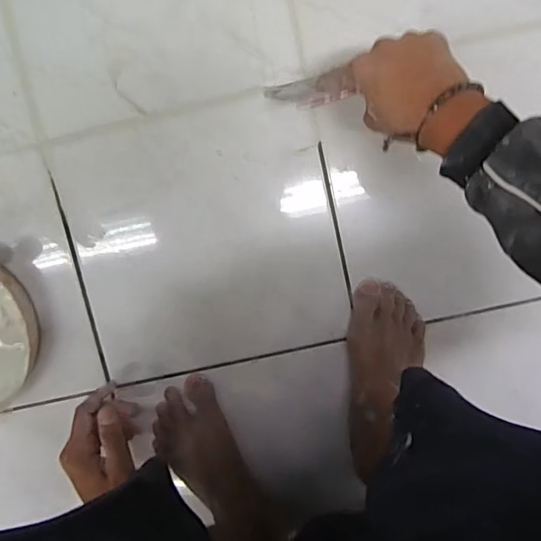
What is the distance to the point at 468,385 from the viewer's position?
0.606 m

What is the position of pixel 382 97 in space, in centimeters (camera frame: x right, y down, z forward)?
(8.9, -14.1, 38.7)

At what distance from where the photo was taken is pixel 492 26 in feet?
1.693

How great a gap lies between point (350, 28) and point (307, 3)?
0.054 meters

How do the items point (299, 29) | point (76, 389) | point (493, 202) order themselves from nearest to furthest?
point (493, 202), point (299, 29), point (76, 389)

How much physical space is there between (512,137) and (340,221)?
0.245 m

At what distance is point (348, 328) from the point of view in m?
0.584

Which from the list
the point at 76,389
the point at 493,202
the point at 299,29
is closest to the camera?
the point at 493,202

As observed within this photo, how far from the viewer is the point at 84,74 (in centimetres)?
49.7

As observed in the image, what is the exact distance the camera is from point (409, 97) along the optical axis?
377 mm

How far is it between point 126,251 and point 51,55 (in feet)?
0.752

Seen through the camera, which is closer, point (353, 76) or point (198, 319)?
point (353, 76)

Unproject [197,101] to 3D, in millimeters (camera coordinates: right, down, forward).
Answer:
(-82, -189, 519)

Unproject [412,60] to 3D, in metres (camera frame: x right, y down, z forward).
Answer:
(0.110, -0.166, 0.376)

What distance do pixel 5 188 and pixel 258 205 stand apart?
0.292m

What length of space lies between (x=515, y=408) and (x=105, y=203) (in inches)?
20.26

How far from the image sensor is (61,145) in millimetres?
514

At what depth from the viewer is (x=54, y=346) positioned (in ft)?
1.867

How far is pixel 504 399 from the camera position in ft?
1.930

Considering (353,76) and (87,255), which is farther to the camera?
(87,255)

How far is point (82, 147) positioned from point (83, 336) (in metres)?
0.219

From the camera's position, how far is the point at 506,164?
1.098ft
